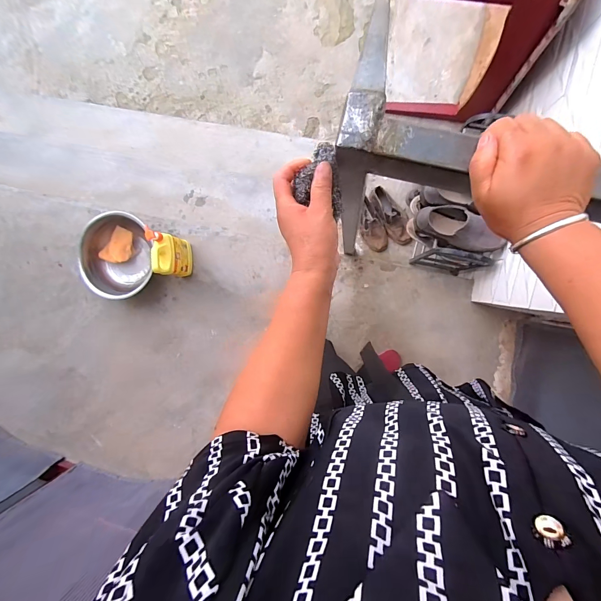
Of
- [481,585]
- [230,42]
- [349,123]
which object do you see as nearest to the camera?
[481,585]

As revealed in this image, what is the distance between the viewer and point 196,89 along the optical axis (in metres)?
1.90

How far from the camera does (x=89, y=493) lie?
121.0cm

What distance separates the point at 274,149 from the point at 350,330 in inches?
40.70

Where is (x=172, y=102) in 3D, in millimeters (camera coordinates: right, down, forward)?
(-792, -1229, 1917)

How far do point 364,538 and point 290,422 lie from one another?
0.15 m

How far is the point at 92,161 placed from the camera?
5.209 feet

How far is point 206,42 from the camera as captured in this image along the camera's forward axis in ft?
6.17

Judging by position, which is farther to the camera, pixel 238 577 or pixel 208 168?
pixel 208 168

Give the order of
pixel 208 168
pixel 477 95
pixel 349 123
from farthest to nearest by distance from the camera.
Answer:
pixel 208 168 > pixel 477 95 > pixel 349 123

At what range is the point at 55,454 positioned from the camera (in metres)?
1.38

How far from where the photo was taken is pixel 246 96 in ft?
6.01

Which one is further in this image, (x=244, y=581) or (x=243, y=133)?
(x=243, y=133)

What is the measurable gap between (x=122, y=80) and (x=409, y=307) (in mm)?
2264

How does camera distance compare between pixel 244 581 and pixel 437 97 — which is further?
pixel 437 97

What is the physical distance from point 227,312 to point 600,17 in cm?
135.9

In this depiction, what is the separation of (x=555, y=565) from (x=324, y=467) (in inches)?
4.48

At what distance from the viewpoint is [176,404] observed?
1299 millimetres

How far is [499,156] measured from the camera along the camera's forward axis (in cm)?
27.1

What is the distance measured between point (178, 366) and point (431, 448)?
4.119 ft

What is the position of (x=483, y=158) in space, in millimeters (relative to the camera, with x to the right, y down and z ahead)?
(162, -125, 274)

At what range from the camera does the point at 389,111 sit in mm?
1315

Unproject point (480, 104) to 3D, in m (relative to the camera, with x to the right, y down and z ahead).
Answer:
(0.650, -0.710, 1.124)
